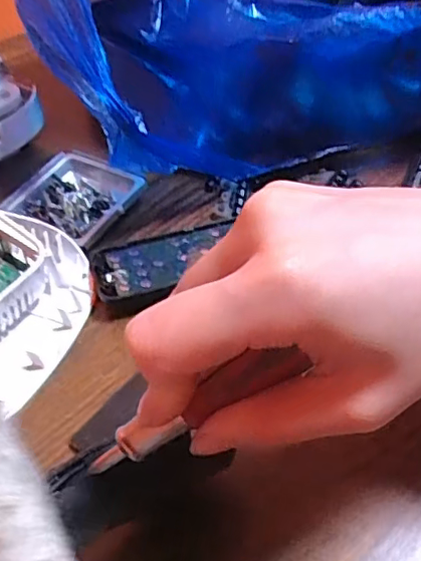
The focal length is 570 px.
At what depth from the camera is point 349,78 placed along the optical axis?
390 mm

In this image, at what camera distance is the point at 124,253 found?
0.34m

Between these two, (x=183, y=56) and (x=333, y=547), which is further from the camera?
(x=183, y=56)

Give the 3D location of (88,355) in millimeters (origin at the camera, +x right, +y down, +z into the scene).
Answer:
(-62, 40, 305)

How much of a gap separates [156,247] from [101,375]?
85 millimetres

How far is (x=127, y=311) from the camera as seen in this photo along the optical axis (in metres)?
0.32

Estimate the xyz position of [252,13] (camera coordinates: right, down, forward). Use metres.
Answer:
(0.029, -0.164, 0.372)

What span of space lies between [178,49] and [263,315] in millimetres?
313

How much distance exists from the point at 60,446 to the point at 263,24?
272 millimetres

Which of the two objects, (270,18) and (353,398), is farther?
(270,18)

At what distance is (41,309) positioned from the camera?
329 mm

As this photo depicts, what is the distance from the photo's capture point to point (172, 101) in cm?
41.6

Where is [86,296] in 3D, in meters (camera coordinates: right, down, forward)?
(-0.066, 0.010, 0.327)

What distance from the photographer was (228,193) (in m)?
0.39

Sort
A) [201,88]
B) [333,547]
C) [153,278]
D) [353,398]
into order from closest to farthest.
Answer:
[353,398] < [333,547] < [153,278] < [201,88]

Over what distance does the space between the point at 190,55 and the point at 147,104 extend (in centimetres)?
4.6

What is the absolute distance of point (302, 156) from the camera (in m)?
0.39

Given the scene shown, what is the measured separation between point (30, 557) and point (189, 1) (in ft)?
1.15

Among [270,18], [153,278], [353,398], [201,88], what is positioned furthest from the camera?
[201,88]

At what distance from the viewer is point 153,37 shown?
1.314 feet

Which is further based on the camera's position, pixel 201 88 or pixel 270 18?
pixel 201 88

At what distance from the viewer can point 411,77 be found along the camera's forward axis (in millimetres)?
385
